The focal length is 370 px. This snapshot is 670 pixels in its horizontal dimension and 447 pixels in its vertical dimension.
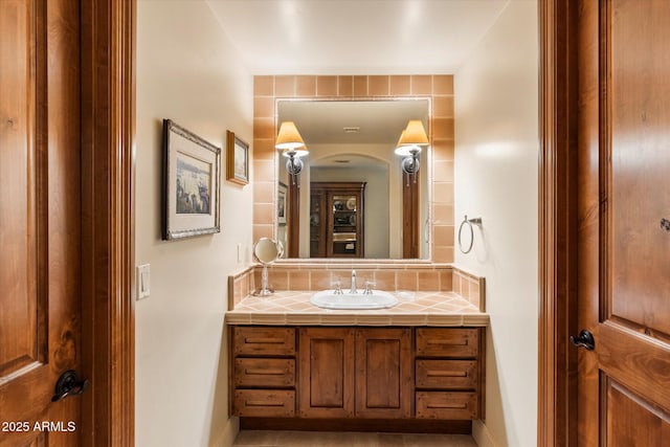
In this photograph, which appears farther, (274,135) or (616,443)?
(274,135)

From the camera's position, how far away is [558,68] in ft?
4.32

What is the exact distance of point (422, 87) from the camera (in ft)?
8.86

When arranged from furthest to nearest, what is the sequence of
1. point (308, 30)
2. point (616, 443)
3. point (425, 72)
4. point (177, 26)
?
point (425, 72) > point (308, 30) > point (177, 26) > point (616, 443)

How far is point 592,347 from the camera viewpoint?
1.23 metres

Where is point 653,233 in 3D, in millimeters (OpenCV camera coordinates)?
(844, 28, 987)

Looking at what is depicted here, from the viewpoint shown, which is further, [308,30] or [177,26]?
[308,30]

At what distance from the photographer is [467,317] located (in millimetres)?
2119

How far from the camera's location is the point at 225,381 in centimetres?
216

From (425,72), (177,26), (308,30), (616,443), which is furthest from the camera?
(425,72)

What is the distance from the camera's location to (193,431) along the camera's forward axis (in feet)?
5.55

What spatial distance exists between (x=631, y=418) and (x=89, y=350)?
158cm

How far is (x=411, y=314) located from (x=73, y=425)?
1.60 metres

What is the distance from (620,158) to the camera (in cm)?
111

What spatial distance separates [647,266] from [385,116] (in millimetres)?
2009

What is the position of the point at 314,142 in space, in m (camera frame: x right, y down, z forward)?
(-0.15, -0.60, 2.77)

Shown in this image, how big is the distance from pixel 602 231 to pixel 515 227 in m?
0.52

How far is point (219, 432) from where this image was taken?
2047mm

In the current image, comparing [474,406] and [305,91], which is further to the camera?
[305,91]

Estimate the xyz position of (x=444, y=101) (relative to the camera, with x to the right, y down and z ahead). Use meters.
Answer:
(0.79, -0.89, 2.70)

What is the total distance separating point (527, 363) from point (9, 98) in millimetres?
1957

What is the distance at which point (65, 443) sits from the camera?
39.9 inches

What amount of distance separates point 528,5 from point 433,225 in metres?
1.47
